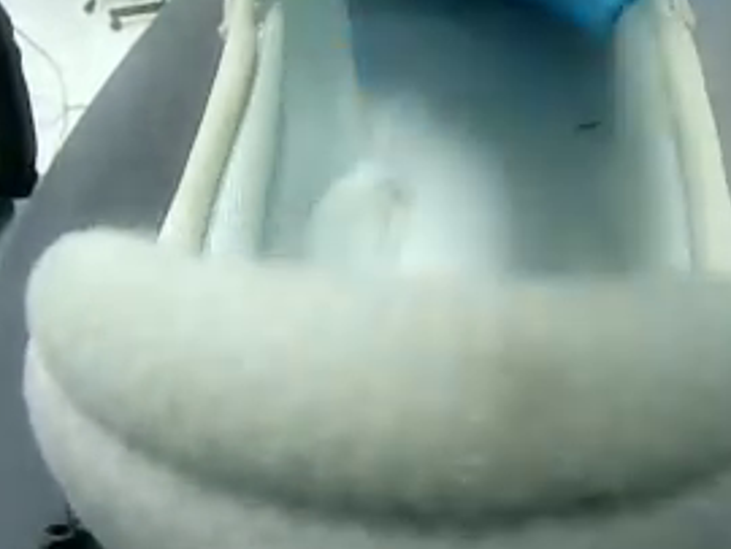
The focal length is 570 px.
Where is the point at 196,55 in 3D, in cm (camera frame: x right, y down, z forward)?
(-8.9, -10.6, 26.4)

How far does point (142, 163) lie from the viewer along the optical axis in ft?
0.73

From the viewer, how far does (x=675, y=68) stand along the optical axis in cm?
7.1

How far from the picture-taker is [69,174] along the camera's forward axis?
0.23m

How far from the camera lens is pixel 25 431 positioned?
0.16 meters

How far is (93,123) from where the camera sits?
0.25m

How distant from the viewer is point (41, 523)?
0.14 meters

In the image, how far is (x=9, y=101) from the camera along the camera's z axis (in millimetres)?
1087

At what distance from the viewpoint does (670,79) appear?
71mm

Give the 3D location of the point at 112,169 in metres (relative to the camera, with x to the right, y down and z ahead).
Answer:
(-0.109, -0.041, 0.224)

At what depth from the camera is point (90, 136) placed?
0.800ft

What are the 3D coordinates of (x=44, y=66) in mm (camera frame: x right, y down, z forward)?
(-1403, -814, 2034)
